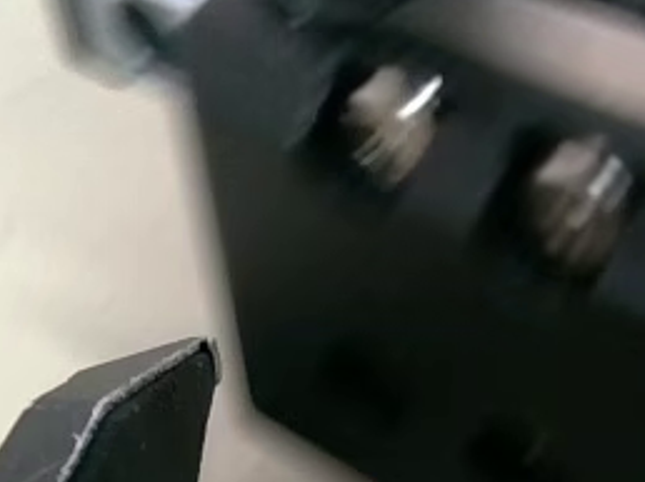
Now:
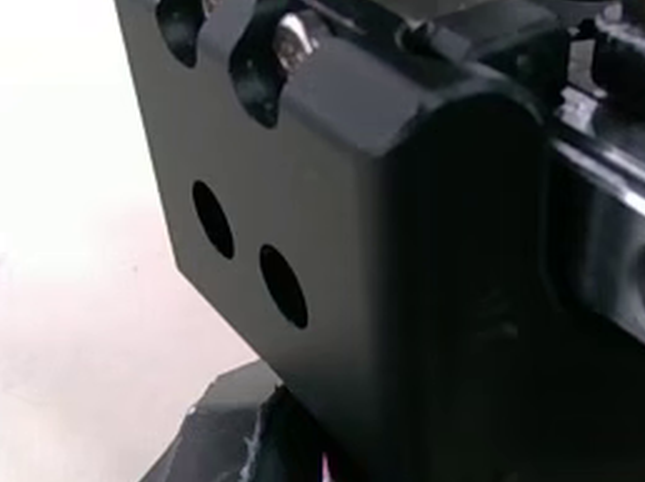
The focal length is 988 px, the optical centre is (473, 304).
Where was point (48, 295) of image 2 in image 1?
[13, 326]
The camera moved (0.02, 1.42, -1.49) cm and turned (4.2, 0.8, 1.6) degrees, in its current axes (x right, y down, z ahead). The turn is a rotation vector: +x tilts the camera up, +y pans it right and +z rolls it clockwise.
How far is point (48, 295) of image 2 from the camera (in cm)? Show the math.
Match in image 1: (13, 326)
Lens distortion: small
With the camera's turn undone = (13, 326) rotated by (-4.2, -0.8, -1.6) degrees = (-4, 412)
Disparity in y = 412 - 295 = 117 px
Pixels from centre = 412 - 304 = 108 px
Depth = (focal length * move down - pixels from centre * move ahead) / disparity = (988 * 1.42 - 108 * (-1.49)) / 117 = (1402.96 - (-160.92)) / 117 = 1563.88 / 117 = 13.4 cm
